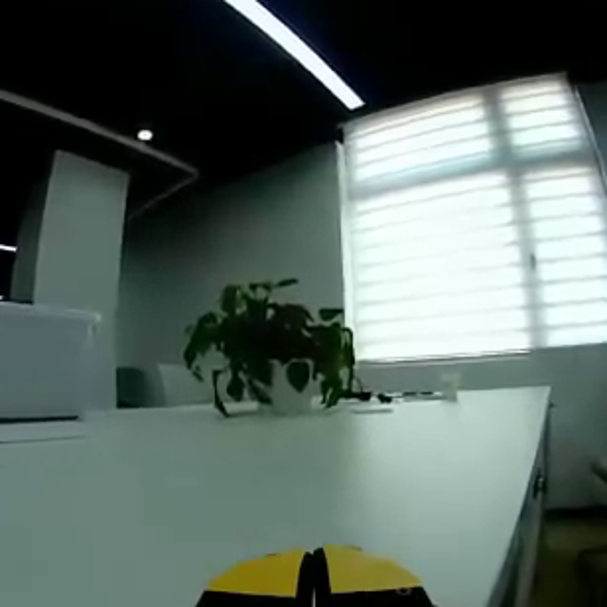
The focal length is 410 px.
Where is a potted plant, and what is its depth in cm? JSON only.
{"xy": [274, 349], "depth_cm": 96.8}
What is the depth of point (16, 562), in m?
0.133
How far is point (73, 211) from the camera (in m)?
2.859
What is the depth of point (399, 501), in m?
0.250
